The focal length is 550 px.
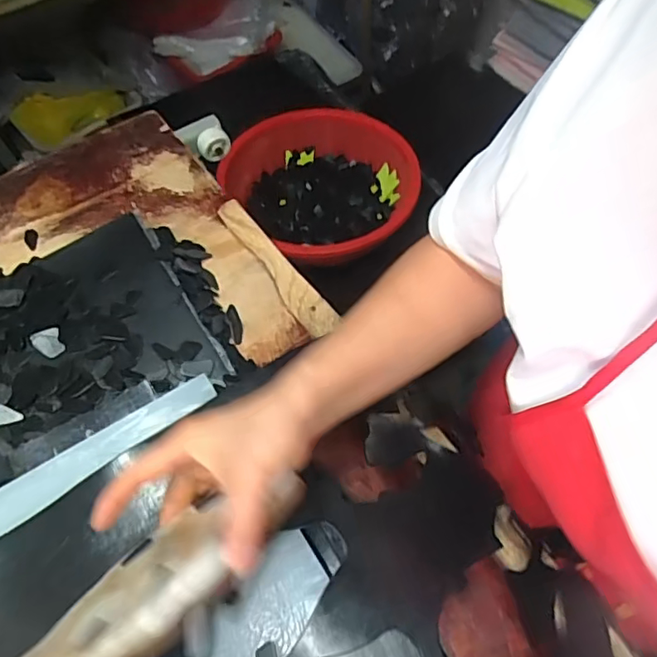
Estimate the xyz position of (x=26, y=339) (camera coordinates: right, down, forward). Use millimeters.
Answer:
(-306, 11, 559)

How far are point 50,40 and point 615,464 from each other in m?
1.64

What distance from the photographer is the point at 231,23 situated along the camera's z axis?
167.9 cm

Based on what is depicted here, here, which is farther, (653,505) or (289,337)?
(289,337)

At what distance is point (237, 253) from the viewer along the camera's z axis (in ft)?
2.06

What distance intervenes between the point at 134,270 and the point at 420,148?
1.47 metres

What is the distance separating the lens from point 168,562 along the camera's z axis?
0.34 m

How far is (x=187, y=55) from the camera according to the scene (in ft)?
5.44

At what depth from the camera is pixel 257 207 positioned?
114.2 cm

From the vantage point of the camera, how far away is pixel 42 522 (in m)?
0.42

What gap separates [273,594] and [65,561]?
0.16m

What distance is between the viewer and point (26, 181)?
2.251 feet

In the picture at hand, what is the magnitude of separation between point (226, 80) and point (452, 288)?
4.225ft

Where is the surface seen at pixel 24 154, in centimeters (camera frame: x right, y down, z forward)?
(-90.9, -52.0, 165.2)

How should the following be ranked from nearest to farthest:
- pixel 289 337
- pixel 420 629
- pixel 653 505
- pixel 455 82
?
pixel 653 505 → pixel 420 629 → pixel 289 337 → pixel 455 82

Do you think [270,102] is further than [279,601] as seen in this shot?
Yes

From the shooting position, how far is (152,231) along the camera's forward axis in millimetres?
632

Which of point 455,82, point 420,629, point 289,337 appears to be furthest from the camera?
point 455,82

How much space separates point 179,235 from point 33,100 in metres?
1.20

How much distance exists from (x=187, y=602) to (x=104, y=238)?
1.458 ft

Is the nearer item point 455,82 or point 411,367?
point 411,367

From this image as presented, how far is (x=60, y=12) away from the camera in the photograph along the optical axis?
1301 millimetres

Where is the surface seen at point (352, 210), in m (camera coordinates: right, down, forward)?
(0.051, -0.249, 1.162)
